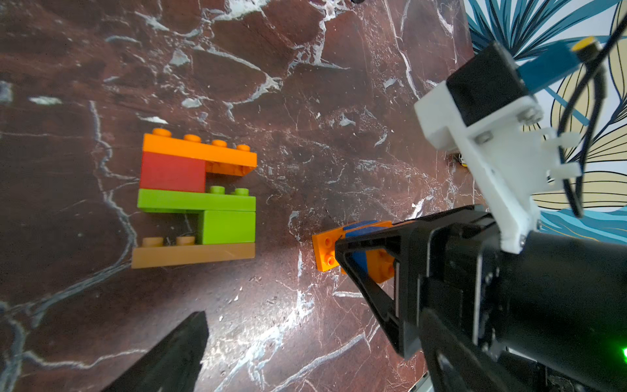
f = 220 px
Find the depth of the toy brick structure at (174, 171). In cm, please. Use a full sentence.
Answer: The camera's distance to the toy brick structure at (174, 171) comes out to 12.6 centimeters.
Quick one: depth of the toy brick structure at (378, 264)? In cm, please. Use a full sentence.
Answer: The distance from the camera to the toy brick structure at (378, 264) is 15.5 centimeters.
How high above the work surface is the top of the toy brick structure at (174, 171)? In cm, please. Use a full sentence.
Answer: The top of the toy brick structure at (174, 171) is 3.2 centimeters above the work surface.
